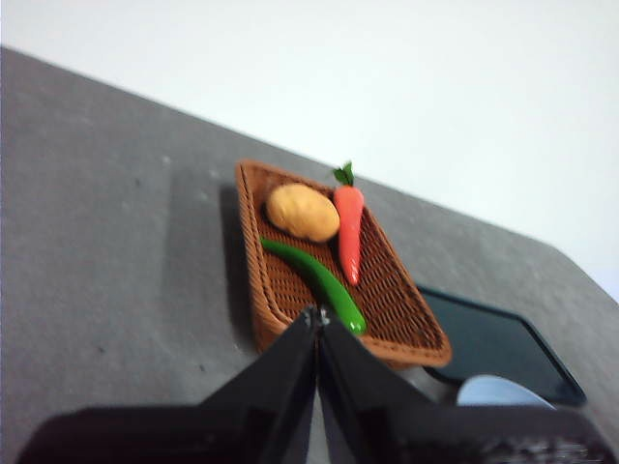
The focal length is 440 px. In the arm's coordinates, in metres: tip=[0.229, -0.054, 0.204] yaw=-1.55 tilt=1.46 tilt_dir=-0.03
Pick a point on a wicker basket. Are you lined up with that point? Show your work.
Wicker basket: at (406, 319)
Going straight down, the gripper lands: below the picture
Error right in the picture: about 0.170 m
Error up in the picture: about 0.259 m
Picture right, in the arm's axes = (cos(yaw), sin(yaw)) = (cos(-1.55), sin(-1.55)) = (0.021, -1.000)
Picture up, in the arm's axes = (-sin(yaw), cos(yaw)) = (1.000, 0.021)
Move = error right * picture right + error up * picture up = 0.170 * (0.021, -1.000) + 0.259 * (1.000, 0.021) = (0.263, -0.165) m
Goal = tip + move = (0.229, -0.054) + (0.263, -0.165) = (0.492, -0.219) m
Distance to move = sqrt(0.263^2 + (-0.165)^2) = 0.310 m
Lined up (within 0.02 m)? 0.310 >= 0.02, so no
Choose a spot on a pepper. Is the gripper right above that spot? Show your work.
Pepper: at (314, 275)
Going straight down, the gripper lands: below the picture
Error right in the picture: about 0.070 m
Error up in the picture: about 0.281 m
Picture right, in the arm's axes = (cos(yaw), sin(yaw)) = (cos(-1.55), sin(-1.55)) = (0.021, -1.000)
Picture up, in the arm's axes = (-sin(yaw), cos(yaw)) = (1.000, 0.021)
Move = error right * picture right + error up * picture up = 0.070 * (0.021, -1.000) + 0.281 * (1.000, 0.021) = (0.282, -0.064) m
Goal = tip + move = (0.229, -0.054) + (0.282, -0.064) = (0.511, -0.118) m
Distance to move = sqrt(0.282^2 + (-0.064)^2) = 0.289 m
Lined up (within 0.02 m)? 0.289 >= 0.02, so no
